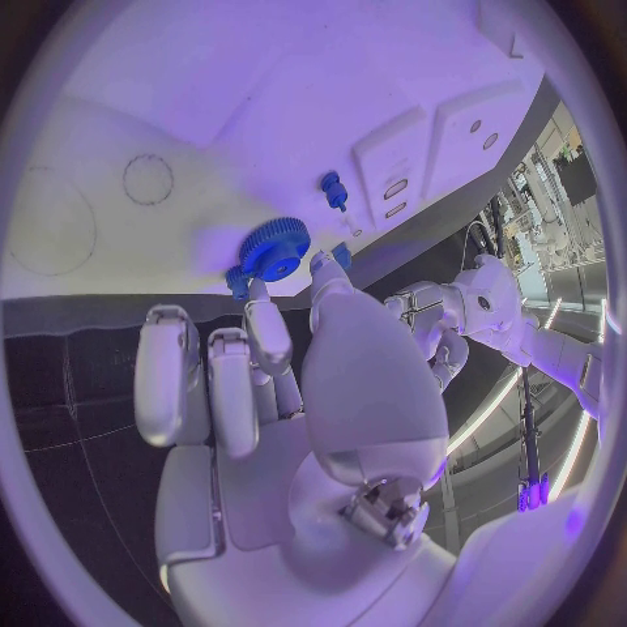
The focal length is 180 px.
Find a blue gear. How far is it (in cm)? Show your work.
Pixel: (274, 248)
Opposite edges: (242, 266), (307, 234)
Apparent span = √((307 - 242)² + (266 - 234)²) = 72 px
Actual span ≈ 5.5 cm
Depth = focal length × actual span / apparent span = 180 × 5.5 / 72 = 13.8 cm
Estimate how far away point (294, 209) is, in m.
0.118
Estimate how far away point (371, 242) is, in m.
0.242
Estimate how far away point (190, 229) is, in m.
0.086
